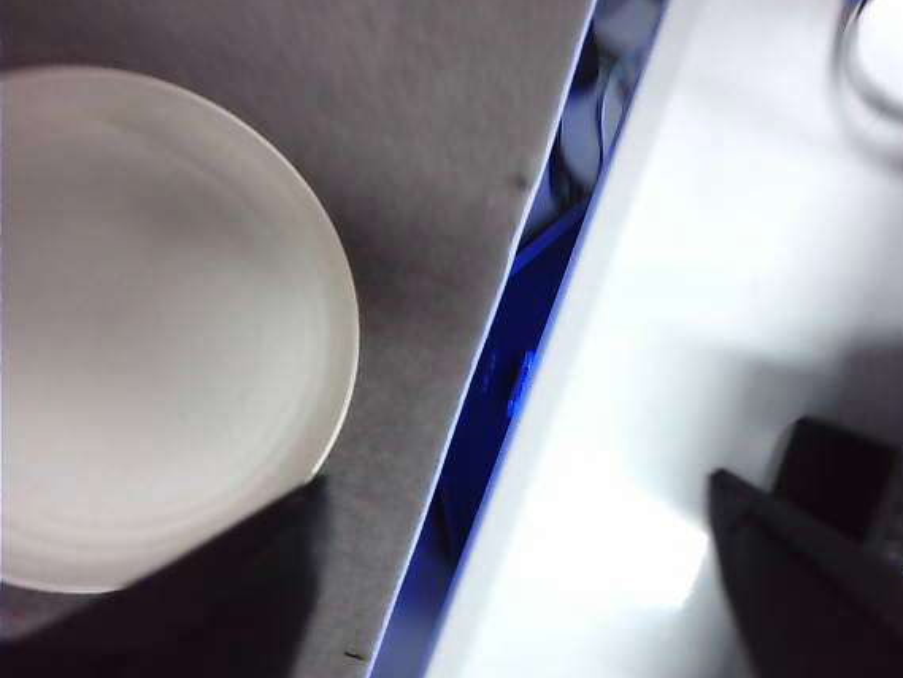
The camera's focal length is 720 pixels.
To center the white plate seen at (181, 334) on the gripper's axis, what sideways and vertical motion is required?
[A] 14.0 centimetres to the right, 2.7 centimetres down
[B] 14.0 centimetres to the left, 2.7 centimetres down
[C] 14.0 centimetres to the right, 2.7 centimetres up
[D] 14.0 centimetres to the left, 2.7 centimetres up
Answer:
B
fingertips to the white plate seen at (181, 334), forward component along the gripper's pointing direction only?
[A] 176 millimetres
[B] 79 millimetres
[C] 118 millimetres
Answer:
A
